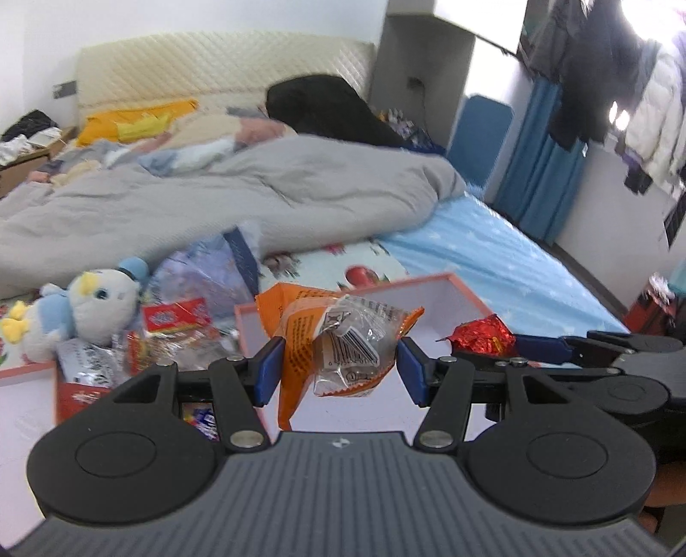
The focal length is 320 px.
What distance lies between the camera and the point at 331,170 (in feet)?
2.82

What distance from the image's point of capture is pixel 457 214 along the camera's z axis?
96.3 cm

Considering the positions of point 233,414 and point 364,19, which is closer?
point 233,414

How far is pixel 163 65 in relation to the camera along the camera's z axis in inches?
50.65

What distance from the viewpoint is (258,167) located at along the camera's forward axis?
2.649 feet

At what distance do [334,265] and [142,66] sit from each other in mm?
1633

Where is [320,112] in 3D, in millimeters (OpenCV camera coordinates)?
(-82, -575, 1086)

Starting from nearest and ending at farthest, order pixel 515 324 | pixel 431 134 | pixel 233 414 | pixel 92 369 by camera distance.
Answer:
pixel 233 414 < pixel 92 369 < pixel 515 324 < pixel 431 134

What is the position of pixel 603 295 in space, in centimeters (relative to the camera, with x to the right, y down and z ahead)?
(182.7, 19.1, 170.0)

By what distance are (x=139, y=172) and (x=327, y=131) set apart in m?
0.67

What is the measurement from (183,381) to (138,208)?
677 mm

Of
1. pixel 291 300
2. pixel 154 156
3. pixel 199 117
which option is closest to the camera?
pixel 291 300

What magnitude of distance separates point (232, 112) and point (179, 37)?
73.4cm

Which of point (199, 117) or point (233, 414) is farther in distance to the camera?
point (199, 117)

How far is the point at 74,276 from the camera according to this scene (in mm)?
426

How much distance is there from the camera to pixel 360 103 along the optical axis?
1.10 meters

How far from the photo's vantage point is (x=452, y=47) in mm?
1583

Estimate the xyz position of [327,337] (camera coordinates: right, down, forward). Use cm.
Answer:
(-0.7, 2.9, 13.4)

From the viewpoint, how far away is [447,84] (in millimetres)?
1739

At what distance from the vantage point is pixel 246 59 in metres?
1.47

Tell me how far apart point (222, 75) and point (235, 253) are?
1.54 metres

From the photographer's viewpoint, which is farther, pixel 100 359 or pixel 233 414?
pixel 100 359

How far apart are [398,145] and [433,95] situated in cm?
106.4
